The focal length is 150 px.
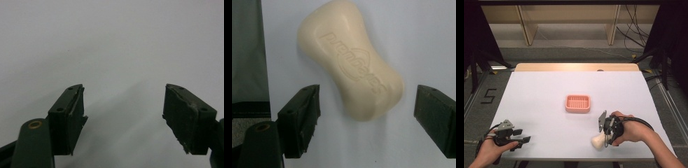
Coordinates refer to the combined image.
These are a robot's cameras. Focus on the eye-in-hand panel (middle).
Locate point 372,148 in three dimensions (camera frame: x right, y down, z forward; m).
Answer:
(0.029, 0.064, 0.151)

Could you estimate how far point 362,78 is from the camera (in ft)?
0.350

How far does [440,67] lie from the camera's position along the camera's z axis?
0.137 m

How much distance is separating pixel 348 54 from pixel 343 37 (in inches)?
0.47

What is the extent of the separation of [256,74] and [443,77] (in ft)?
0.703

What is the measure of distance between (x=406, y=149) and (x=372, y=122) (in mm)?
47

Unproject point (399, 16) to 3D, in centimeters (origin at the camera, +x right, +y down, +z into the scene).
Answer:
(4.9, -5.9, 12.9)

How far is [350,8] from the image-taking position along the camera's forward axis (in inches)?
4.22

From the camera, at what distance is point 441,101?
7.3cm

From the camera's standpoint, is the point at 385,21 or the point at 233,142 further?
the point at 233,142

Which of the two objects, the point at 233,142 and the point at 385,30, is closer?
the point at 385,30

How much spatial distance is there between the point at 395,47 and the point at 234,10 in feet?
0.602

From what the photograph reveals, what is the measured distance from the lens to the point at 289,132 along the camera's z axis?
0.070m

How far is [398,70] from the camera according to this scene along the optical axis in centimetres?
13.8

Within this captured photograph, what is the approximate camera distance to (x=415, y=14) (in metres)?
0.129

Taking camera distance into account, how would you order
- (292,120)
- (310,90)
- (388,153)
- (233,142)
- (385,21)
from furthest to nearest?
1. (233,142)
2. (388,153)
3. (385,21)
4. (310,90)
5. (292,120)

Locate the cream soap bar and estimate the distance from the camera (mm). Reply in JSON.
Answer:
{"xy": [350, 61], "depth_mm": 106}

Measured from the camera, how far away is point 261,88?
0.691 feet
